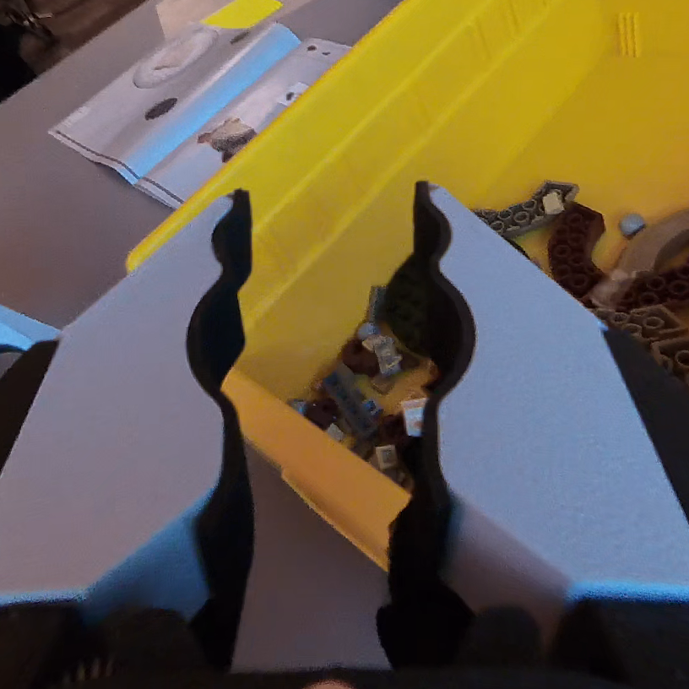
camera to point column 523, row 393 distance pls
9 cm

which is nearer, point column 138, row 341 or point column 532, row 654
Point column 532, row 654

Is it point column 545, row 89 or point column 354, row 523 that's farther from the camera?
Point column 545, row 89

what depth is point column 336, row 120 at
26 cm

